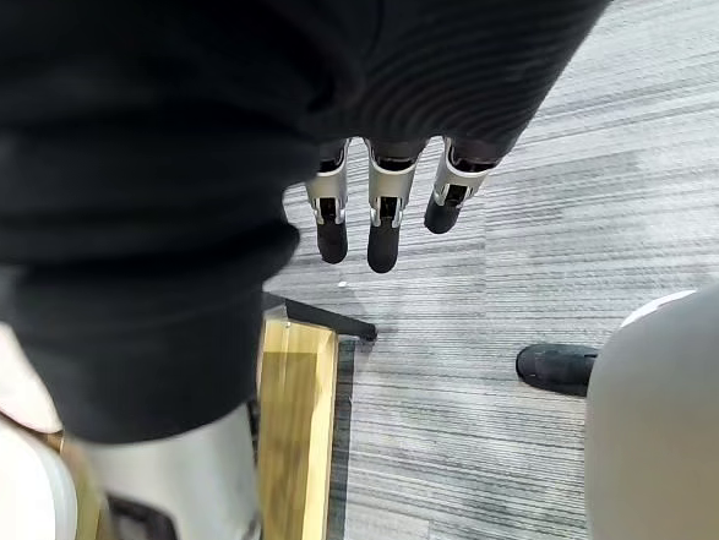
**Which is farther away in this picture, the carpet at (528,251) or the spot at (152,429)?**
The carpet at (528,251).

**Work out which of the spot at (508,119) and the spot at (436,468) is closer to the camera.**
The spot at (508,119).

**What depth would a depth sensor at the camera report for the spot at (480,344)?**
21.8 inches.

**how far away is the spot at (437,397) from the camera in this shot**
22.3 inches.

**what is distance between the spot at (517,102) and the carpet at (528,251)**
20.7 inches.

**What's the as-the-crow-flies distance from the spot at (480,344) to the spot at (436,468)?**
7.7 inches.

